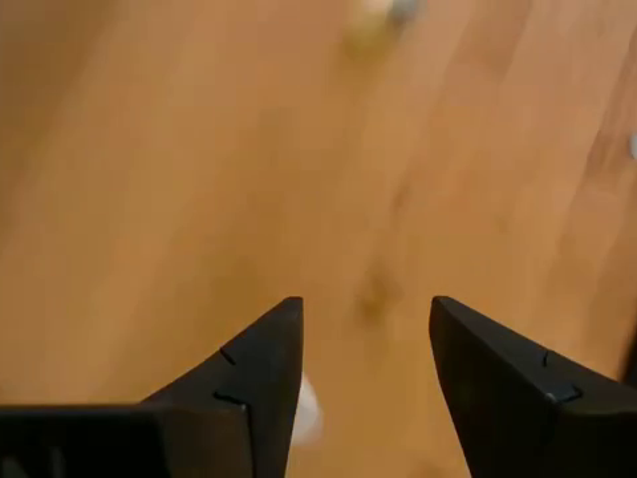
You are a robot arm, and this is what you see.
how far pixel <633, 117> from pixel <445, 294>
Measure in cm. 23.2 cm
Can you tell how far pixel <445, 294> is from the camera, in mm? 331 mm
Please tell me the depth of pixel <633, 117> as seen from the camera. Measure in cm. 36.5 cm
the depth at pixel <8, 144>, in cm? 28.7 cm
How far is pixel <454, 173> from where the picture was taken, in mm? 336 mm
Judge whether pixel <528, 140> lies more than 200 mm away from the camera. yes
